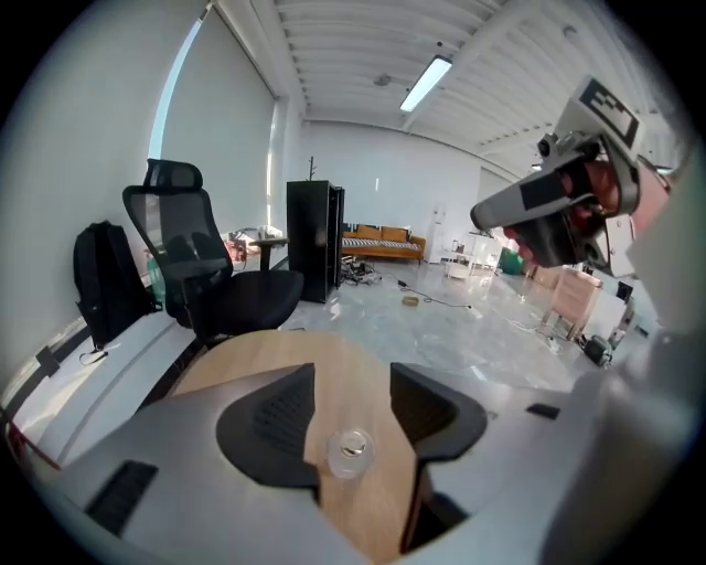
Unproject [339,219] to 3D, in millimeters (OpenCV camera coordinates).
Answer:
(-153, -670, 1686)

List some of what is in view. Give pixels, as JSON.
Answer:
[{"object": "clear container", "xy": [349, 452]}]

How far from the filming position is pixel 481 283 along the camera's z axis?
2.769 meters

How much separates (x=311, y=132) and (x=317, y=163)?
0.715 metres

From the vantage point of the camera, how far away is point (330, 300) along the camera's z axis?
5.649ft

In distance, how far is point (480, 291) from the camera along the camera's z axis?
232.5 cm

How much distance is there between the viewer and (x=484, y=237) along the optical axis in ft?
11.071

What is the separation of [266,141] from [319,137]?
1.527 meters

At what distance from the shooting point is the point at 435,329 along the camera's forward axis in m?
1.397

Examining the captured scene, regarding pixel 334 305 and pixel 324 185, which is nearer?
pixel 324 185

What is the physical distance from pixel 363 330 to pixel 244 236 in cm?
155.4

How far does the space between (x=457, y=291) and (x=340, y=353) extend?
7.899 ft

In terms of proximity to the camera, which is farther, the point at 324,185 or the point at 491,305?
the point at 491,305

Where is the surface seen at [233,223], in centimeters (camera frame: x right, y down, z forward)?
(-127.5, -62.8, 149.1)

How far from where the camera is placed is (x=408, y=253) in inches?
129.03

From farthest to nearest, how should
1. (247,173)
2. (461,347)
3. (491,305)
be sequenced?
(491,305) > (247,173) > (461,347)

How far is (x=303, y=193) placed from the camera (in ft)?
4.069

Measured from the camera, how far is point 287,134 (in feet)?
6.482
